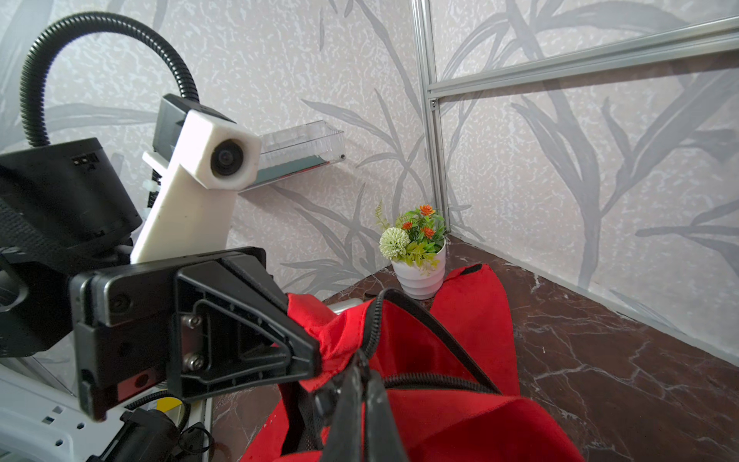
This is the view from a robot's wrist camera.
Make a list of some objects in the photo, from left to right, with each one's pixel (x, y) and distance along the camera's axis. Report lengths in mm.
clear acrylic shelf: [286, 153], 498 mm
potted flower plant: [415, 246], 524 mm

